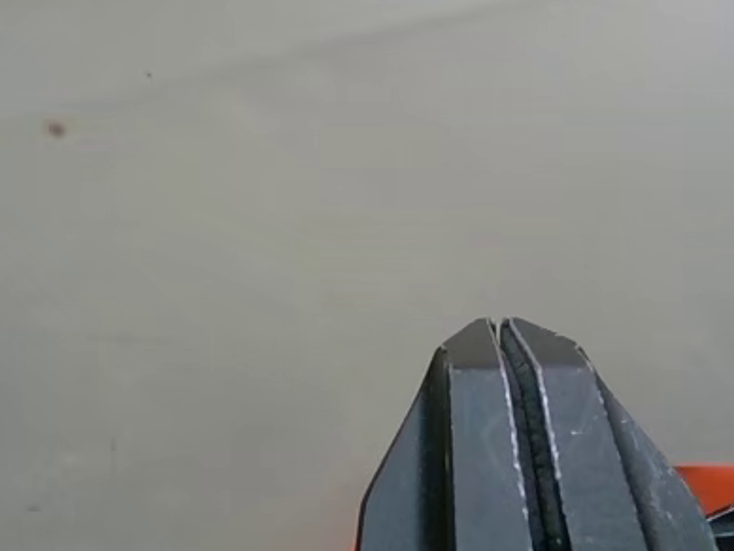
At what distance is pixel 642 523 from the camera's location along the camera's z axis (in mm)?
60

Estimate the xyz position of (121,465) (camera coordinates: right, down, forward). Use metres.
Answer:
(-0.044, 0.034, 0.137)

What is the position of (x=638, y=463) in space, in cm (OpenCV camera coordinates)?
(2.5, 1.7, 6.6)

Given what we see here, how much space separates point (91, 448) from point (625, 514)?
10.6 cm

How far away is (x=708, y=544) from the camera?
0.197 ft

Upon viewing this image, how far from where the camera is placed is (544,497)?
2.41 inches

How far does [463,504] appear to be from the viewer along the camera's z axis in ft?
0.200

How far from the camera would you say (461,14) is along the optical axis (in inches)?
10.29

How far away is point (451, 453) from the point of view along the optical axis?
66 mm

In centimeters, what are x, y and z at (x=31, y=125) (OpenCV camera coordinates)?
(-7.4, -3.3, 17.2)

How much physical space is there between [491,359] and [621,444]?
0.051 feet

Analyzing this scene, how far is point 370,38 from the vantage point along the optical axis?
0.767ft

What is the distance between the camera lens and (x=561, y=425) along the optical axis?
0.068 meters

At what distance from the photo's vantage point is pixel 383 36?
0.236 m
